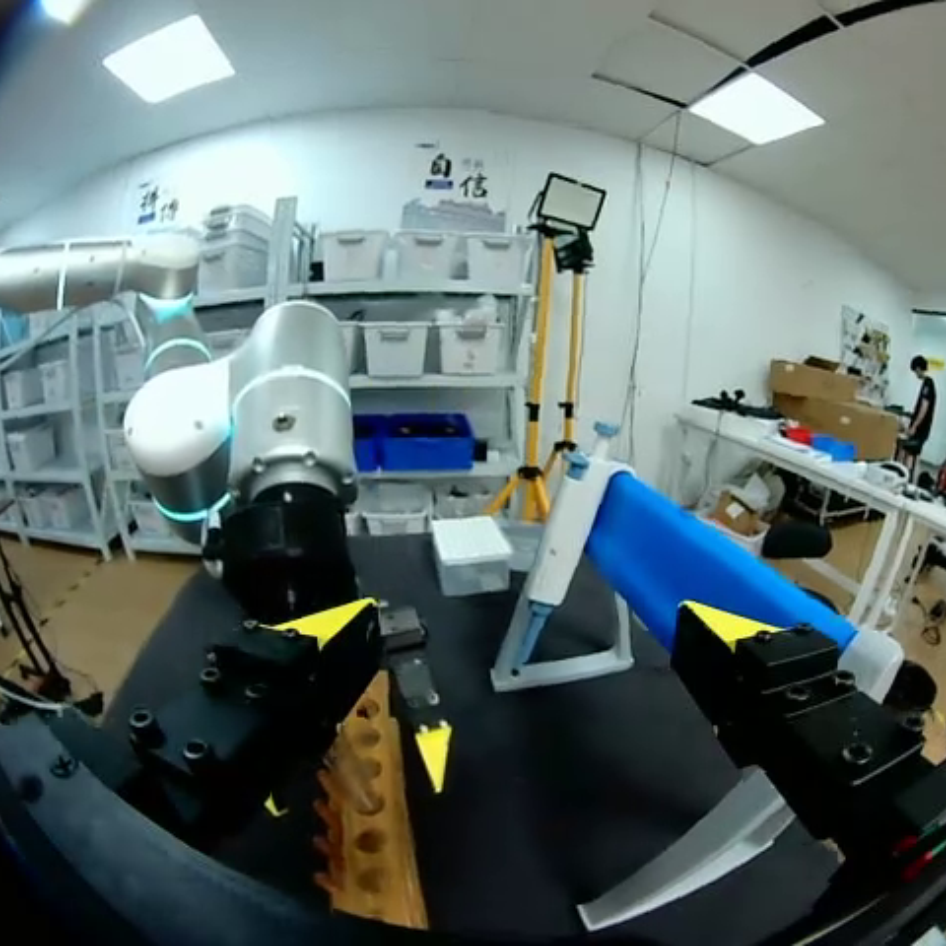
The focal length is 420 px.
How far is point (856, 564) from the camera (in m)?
2.058
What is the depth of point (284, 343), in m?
0.271
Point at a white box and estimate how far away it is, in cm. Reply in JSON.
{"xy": [472, 546], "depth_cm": 59.3}
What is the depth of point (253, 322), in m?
1.797
